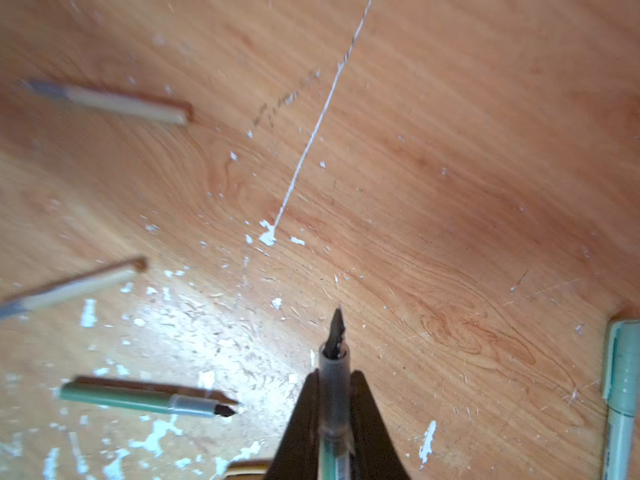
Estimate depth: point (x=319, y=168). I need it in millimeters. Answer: 187 mm
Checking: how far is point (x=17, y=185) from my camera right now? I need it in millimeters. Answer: 207 mm
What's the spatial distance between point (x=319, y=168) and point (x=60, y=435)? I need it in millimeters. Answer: 262 mm
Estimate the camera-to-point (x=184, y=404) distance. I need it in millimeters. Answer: 193 mm
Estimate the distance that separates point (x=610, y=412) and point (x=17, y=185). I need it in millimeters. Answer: 440 mm
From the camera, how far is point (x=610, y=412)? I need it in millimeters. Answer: 172 mm
